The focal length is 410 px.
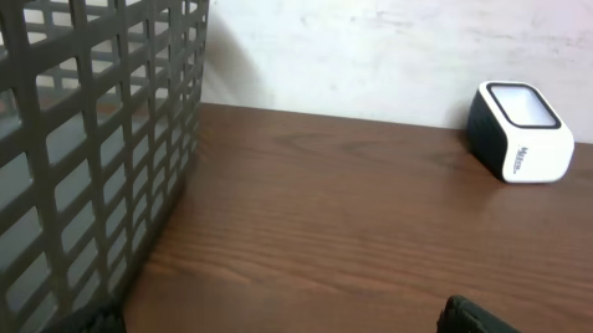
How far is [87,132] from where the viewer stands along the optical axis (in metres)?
0.172

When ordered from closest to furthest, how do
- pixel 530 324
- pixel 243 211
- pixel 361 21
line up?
pixel 530 324, pixel 243 211, pixel 361 21

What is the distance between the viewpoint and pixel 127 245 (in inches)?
9.99

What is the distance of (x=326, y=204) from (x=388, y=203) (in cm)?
6.9

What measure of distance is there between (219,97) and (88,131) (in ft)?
1.511

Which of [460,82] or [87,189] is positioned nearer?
[87,189]

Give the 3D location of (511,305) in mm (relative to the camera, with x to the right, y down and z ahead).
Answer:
(172, 111, 326)

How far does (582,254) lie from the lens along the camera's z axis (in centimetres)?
39.3

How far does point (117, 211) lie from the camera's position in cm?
22.4

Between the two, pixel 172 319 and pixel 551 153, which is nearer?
pixel 172 319

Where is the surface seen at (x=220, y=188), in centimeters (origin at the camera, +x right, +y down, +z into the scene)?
(-8.2, 2.3, 42.8)

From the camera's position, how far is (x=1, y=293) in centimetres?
13.2

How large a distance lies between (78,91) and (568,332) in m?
0.364

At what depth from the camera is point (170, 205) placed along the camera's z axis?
1.291ft

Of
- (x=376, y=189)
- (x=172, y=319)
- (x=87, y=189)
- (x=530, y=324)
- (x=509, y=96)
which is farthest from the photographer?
(x=509, y=96)

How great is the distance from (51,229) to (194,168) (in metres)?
0.304

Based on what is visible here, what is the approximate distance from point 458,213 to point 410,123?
22.6 centimetres

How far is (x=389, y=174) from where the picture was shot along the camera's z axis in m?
0.489

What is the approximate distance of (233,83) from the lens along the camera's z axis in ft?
2.004

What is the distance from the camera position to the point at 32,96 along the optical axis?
129 mm

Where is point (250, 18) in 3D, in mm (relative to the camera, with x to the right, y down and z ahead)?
(-65, -206, 562)

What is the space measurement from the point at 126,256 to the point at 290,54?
1.339 feet

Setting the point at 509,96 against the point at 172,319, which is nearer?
the point at 172,319
